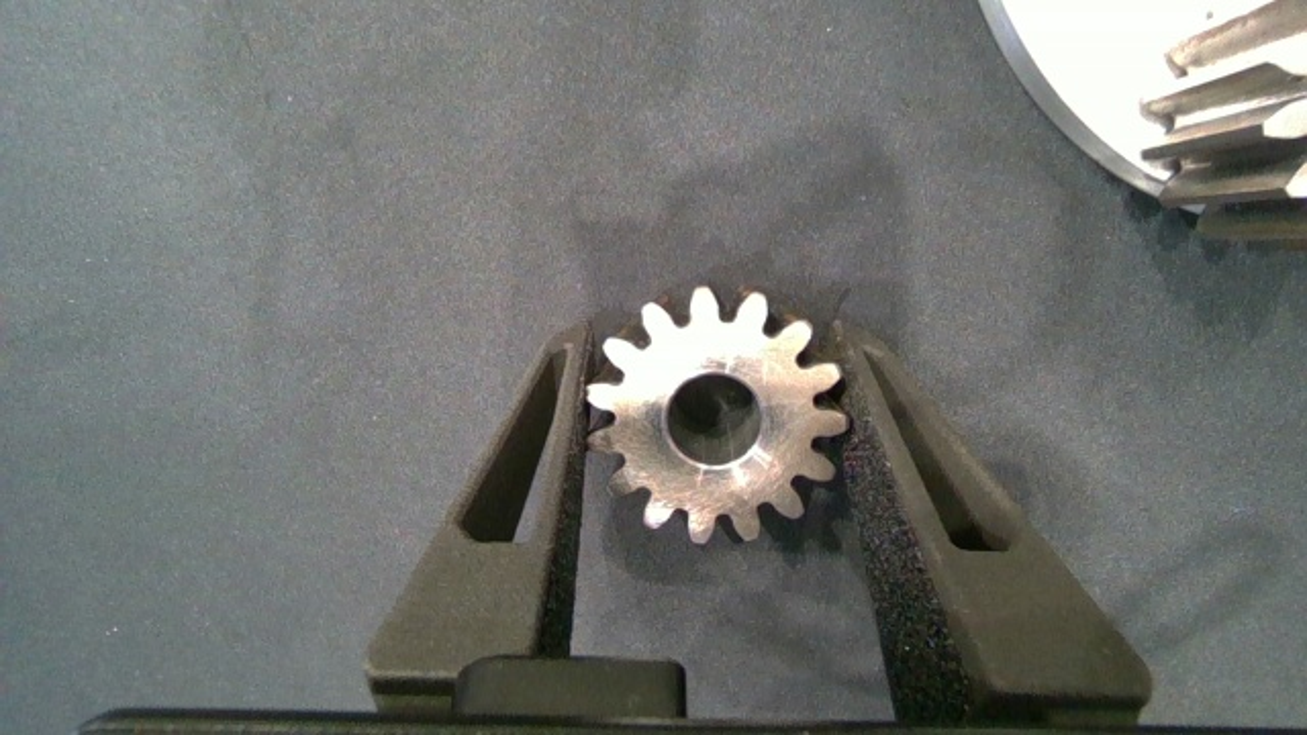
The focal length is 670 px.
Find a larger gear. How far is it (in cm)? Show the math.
Pixel: (715, 429)
Edges: (712, 292), (722, 514)
Span in the image = sqrt((722 - 712)^2 + (514 - 292)^2) = 222 px
True span: about 3.8 cm
Depth = focal length * true span / span in the image = 670 * 3.8 / 222 = 11.5 cm
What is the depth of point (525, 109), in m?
0.127
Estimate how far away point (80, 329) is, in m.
0.142
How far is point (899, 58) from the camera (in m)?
0.121
